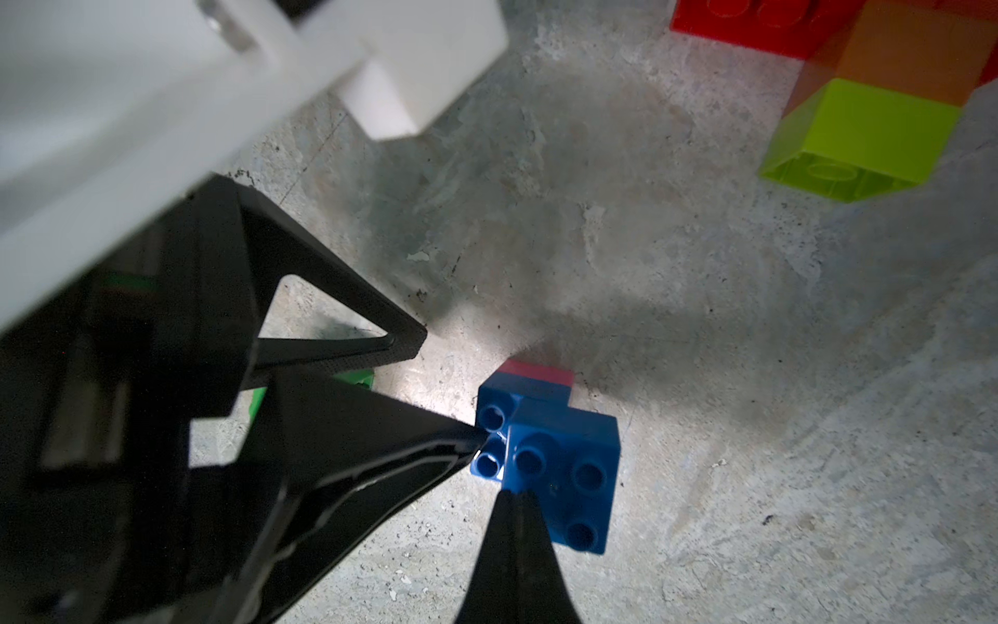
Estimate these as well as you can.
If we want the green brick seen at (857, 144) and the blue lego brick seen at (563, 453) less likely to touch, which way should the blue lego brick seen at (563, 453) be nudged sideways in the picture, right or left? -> left
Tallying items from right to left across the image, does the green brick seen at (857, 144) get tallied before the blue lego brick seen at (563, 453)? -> yes
